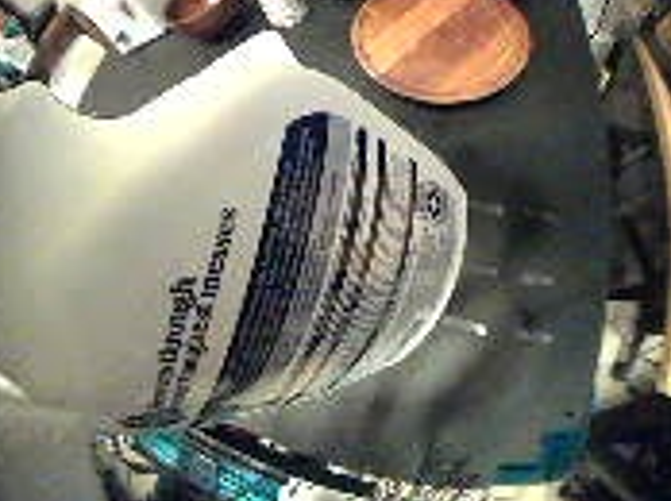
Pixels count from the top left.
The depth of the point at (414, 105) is 34.5 cm.
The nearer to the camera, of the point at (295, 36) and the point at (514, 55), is the point at (514, 55).
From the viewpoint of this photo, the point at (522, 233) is 29.6 cm away.
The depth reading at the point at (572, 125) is 27.8 cm.
